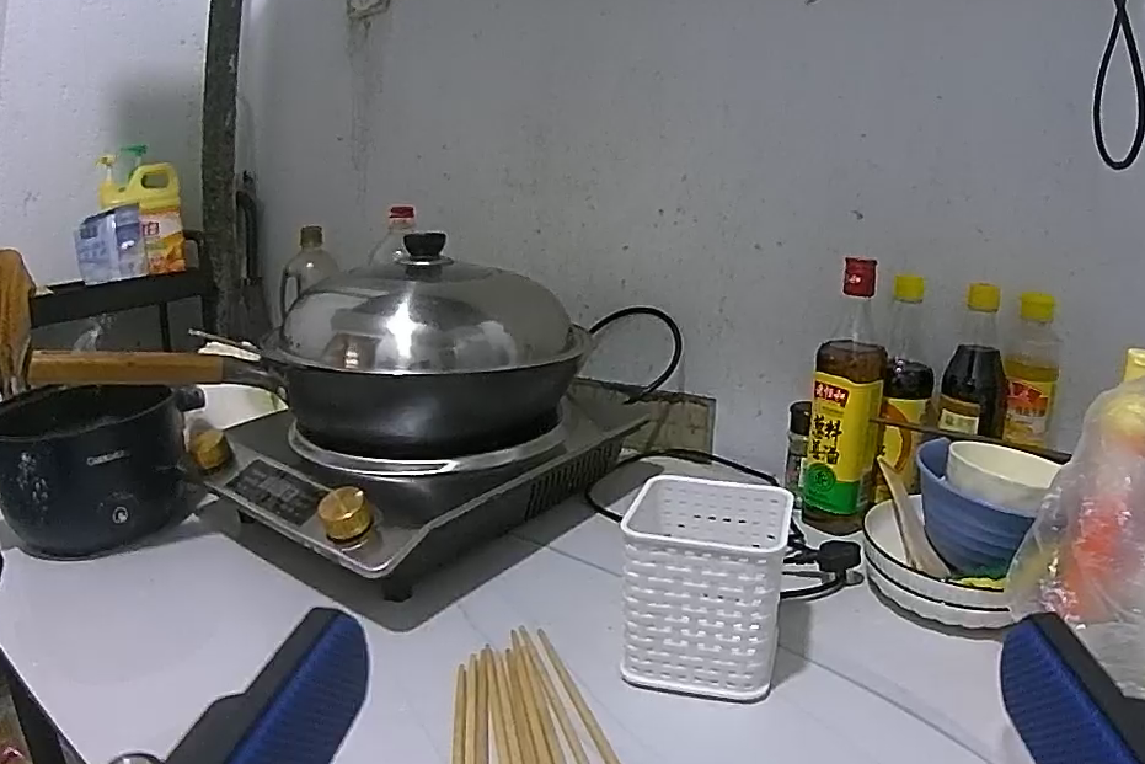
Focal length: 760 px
**Is the white perforated utensil basket near <691, 620> broader than 0.04 m?
A) Yes
B) No**
A

**To reach the black pot near <84, 464> in this image, which way should the white perforated utensil basket near <691, 620> go vertically?
A) down
B) up**
B

**The black pot near <84, 464> is fixed in place; which horizontal direction should the white perforated utensil basket near <691, 620> be shifted to reach it?
A) left
B) right**
A

